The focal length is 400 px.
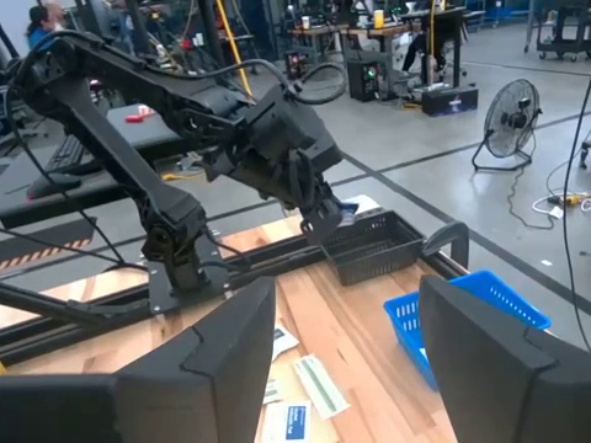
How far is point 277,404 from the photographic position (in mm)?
451

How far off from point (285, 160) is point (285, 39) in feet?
20.083

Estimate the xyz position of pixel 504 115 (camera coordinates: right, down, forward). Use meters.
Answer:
(1.458, -0.743, 2.707)

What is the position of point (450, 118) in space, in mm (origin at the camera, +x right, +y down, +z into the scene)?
(1575, -1045, 3979)

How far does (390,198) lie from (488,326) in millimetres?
2694

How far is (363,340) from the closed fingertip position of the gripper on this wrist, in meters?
0.433

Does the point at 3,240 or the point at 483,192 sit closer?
the point at 483,192

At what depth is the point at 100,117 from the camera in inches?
21.99

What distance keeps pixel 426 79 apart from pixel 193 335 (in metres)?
4.915

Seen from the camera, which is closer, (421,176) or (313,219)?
(313,219)

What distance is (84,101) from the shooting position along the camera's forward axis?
54.6 centimetres

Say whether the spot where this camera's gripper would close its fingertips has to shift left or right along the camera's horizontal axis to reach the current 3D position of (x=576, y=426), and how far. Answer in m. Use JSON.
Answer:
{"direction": "right", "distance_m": 0.021}

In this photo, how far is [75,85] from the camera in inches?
21.26

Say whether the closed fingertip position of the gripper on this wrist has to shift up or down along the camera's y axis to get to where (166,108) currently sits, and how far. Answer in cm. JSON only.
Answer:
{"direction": "up", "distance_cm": 15.0}

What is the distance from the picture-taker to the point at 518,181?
260.7cm

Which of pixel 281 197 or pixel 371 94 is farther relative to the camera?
pixel 371 94

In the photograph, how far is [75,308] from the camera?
58.1cm

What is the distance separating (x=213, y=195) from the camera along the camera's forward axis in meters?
3.120

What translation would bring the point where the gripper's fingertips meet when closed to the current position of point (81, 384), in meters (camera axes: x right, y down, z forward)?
(-0.034, -0.005, -0.073)

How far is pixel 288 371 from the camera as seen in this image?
1.602ft

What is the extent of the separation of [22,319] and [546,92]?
188.84 inches

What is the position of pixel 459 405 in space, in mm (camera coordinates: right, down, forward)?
(34, 38, 81)

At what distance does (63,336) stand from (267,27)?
19.744 ft

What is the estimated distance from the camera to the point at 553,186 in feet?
8.136

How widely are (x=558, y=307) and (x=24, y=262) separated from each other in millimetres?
3005

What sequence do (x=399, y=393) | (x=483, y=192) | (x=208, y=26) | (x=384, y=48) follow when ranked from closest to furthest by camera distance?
1. (x=399, y=393)
2. (x=208, y=26)
3. (x=483, y=192)
4. (x=384, y=48)

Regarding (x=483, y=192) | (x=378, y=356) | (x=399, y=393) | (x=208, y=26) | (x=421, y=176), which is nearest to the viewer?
(x=399, y=393)
